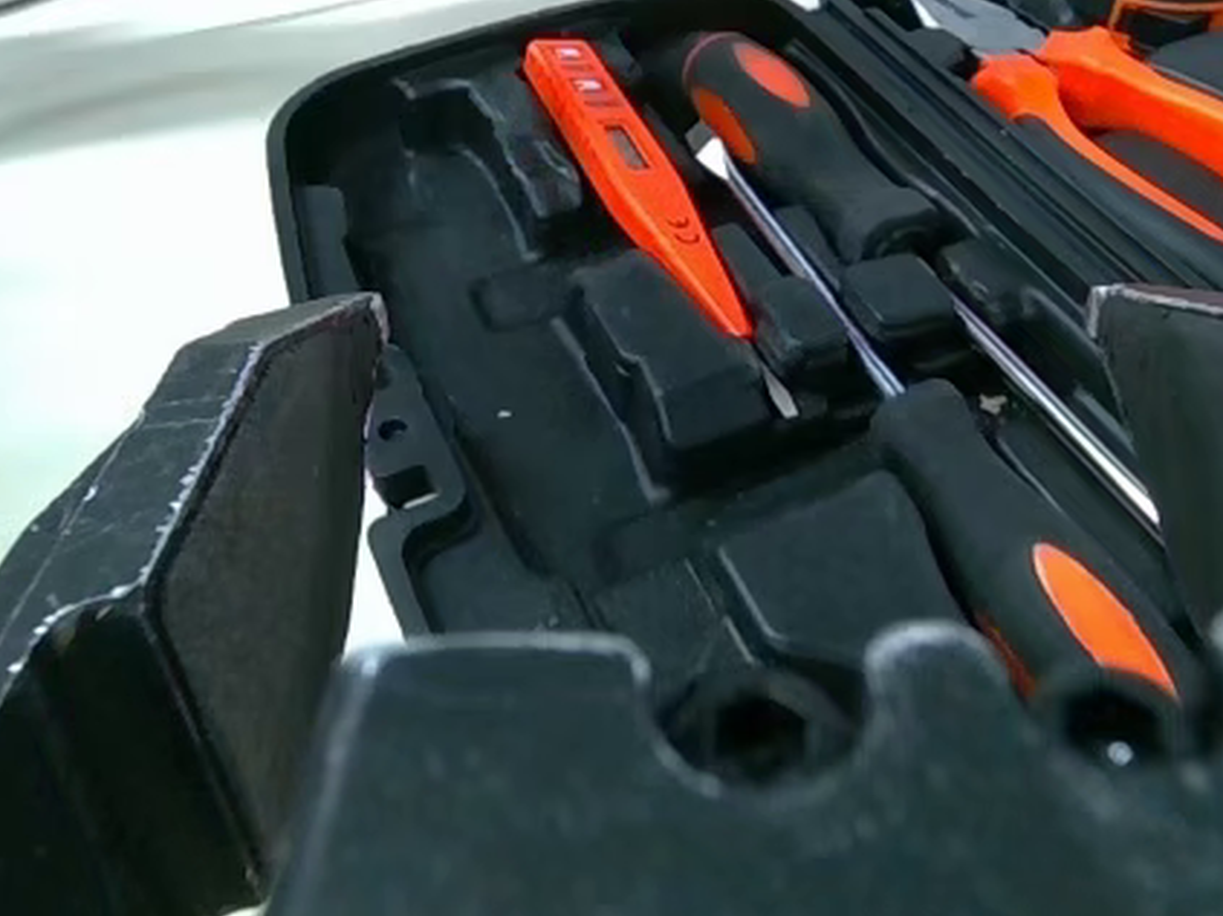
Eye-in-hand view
Set the gripper width for the screwdriver @ (640, 189): how wide is it (mm)?
Answer:
About 17 mm.
